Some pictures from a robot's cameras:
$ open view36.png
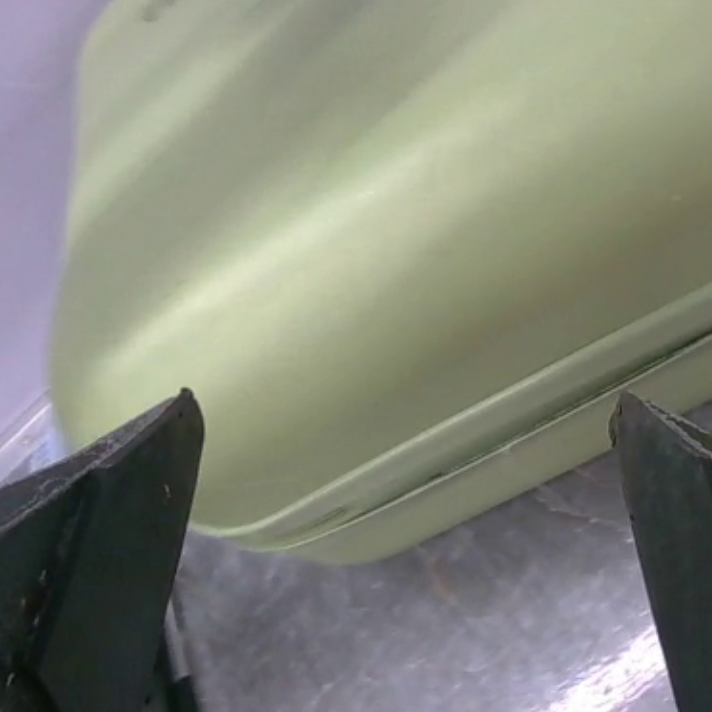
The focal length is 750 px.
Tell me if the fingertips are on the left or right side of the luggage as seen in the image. left
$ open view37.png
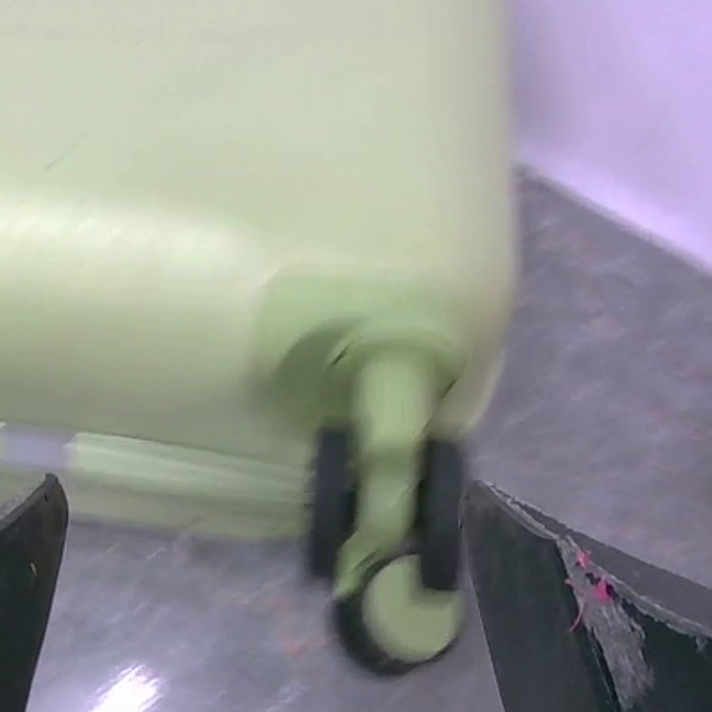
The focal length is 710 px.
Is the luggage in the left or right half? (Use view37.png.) left
